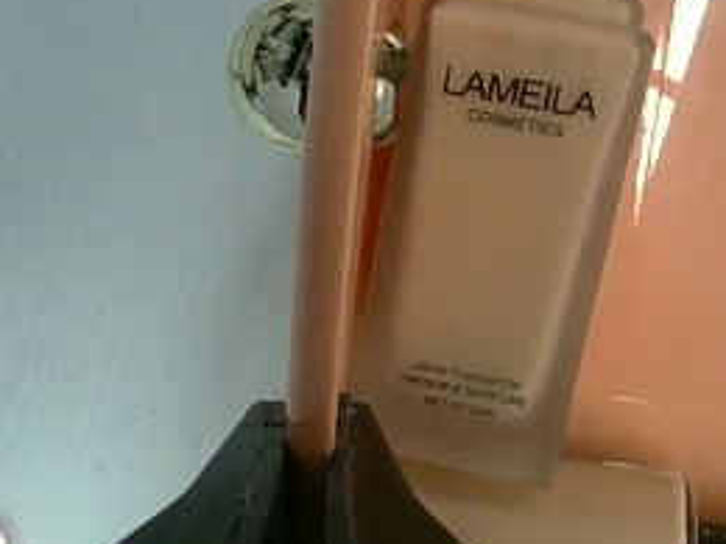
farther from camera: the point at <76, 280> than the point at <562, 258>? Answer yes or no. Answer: Yes
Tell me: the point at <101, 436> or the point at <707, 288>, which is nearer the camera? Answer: The point at <707, 288>
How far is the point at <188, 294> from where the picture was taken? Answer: 345 millimetres
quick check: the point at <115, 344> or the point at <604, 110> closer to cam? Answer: The point at <604, 110>
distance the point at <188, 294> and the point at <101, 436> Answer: 52 millimetres
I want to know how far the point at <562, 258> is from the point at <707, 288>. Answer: 40 millimetres
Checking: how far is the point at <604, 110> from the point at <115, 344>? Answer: 228 millimetres
